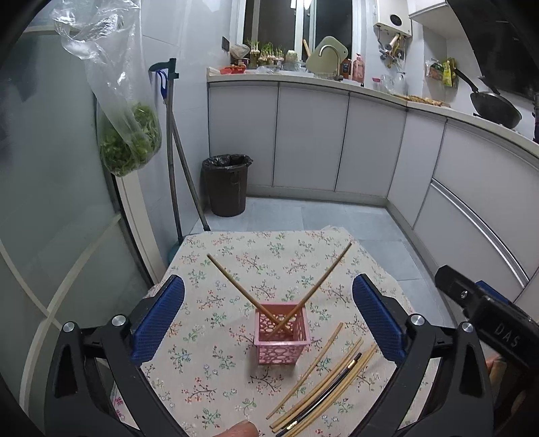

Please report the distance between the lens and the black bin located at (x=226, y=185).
Around 106.4 cm.
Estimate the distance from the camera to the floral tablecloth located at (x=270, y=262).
Its depth is about 51.3 cm.
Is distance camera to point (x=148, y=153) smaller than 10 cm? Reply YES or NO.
NO
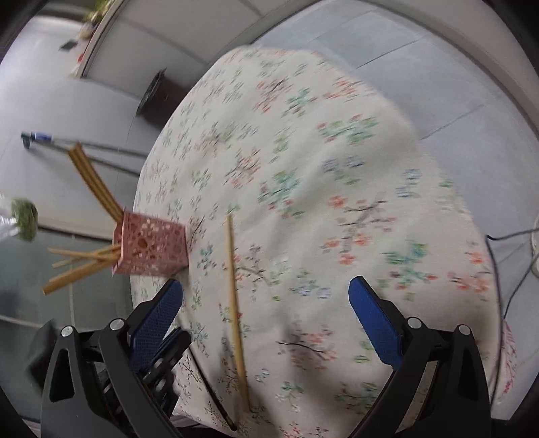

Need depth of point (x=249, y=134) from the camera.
About 24.5 cm from the camera.
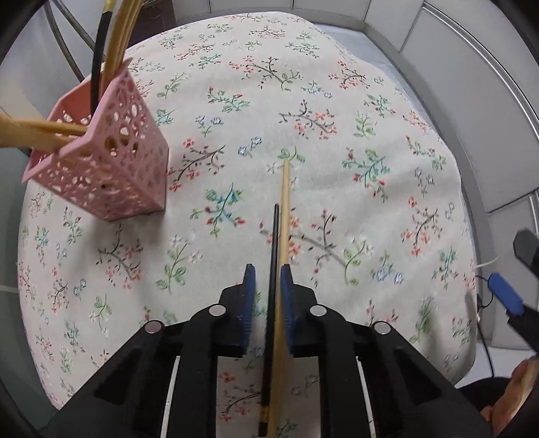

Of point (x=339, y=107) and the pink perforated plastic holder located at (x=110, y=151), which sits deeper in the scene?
Point (x=339, y=107).
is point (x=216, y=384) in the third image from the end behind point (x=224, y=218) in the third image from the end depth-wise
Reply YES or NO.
NO
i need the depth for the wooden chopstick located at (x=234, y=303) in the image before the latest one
20.9 cm.
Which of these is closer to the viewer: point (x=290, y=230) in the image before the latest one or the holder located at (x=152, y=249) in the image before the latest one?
Point (x=290, y=230) in the image before the latest one sits closer.
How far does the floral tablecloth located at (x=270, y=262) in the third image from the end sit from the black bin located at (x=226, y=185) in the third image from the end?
About 66.2 cm apart.
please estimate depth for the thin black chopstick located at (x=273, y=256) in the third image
14.9 cm.
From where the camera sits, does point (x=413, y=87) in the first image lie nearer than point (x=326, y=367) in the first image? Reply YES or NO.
NO
